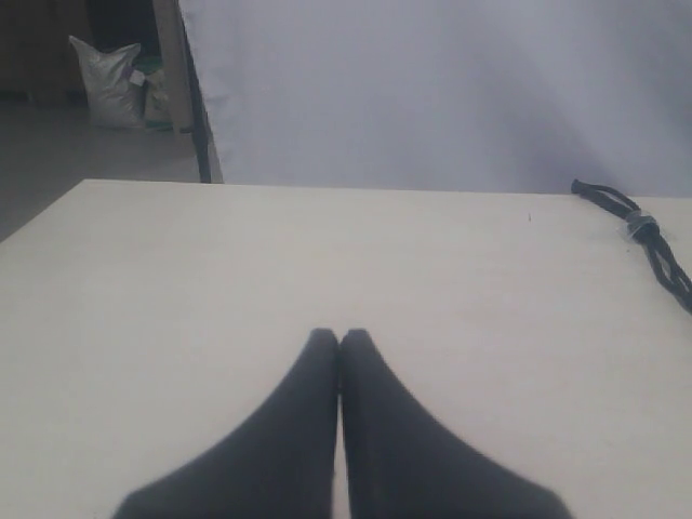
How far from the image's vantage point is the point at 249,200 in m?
0.682

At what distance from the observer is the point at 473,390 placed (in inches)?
14.53

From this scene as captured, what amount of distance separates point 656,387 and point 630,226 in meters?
0.289

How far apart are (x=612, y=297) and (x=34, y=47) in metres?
3.888

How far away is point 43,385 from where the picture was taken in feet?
1.305

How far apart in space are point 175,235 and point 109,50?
327.0cm

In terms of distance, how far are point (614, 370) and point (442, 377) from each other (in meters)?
0.122

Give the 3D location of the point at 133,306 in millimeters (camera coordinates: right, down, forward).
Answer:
(-190, 64, 482)

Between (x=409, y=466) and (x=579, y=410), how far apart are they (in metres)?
0.334

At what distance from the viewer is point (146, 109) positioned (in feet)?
10.903

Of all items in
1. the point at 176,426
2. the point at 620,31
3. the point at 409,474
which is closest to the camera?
the point at 409,474

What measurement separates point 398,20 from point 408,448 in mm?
751

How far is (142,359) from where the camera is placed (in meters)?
0.419

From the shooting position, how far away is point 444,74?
0.766 meters

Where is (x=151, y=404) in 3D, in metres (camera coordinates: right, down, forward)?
(-0.135, 0.119, 0.377)

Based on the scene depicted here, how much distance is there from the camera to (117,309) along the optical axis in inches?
18.82

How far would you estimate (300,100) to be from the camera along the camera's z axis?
80.9cm

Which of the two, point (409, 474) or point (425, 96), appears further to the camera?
point (425, 96)

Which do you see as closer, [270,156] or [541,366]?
[541,366]

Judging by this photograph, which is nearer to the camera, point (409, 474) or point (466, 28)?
point (409, 474)

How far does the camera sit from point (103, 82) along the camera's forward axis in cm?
329.0

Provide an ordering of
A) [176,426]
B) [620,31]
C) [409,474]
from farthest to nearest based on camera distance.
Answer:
[620,31]
[176,426]
[409,474]

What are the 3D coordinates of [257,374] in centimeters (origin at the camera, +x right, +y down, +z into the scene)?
(-6.4, 10.4, 39.8)
